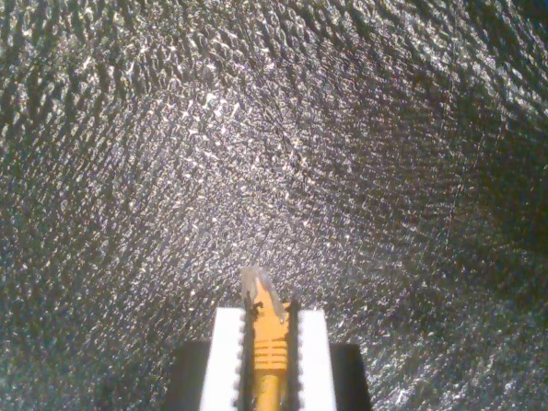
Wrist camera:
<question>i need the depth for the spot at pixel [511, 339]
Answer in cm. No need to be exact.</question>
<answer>~33 cm</answer>
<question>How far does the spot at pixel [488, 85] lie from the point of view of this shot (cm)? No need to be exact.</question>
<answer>~37 cm</answer>
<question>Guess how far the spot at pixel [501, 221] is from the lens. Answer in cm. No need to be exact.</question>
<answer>~35 cm</answer>
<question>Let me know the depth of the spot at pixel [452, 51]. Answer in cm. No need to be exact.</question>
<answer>~38 cm</answer>
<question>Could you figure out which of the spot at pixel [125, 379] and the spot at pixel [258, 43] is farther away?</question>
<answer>The spot at pixel [258, 43]</answer>
